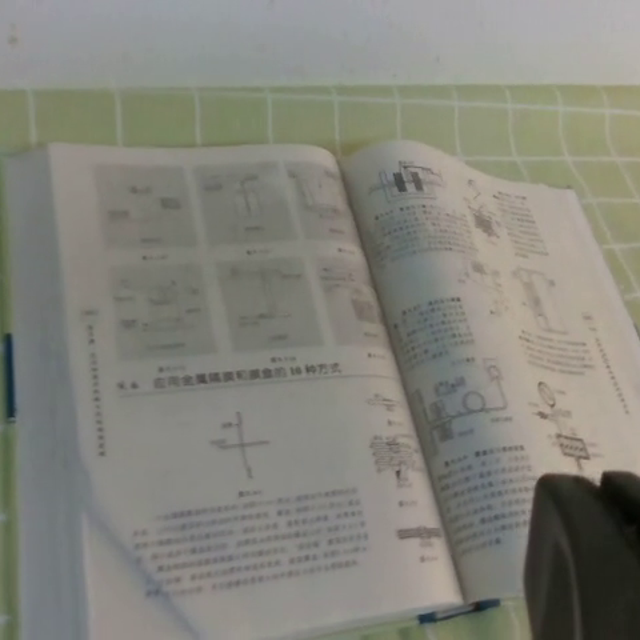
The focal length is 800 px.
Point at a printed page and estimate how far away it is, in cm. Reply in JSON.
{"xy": [263, 506], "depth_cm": 36.7}
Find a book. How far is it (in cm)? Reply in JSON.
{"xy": [304, 370], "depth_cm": 41.4}
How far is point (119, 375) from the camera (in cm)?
38.8
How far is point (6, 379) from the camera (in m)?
0.389
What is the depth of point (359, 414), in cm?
40.6
